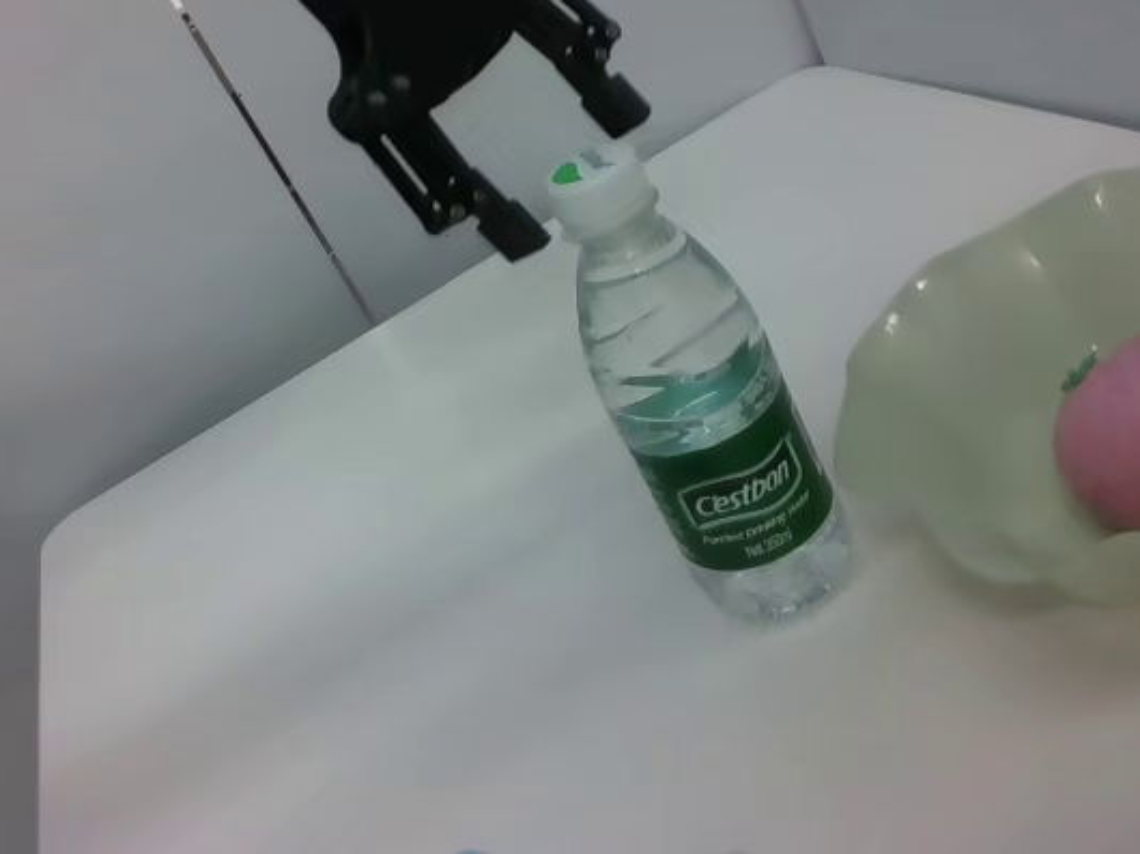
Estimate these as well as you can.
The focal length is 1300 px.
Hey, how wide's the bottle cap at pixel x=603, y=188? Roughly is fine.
~31 mm
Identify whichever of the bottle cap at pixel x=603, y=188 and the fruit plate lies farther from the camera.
The fruit plate
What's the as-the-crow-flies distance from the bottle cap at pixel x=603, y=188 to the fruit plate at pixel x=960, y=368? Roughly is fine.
~176 mm
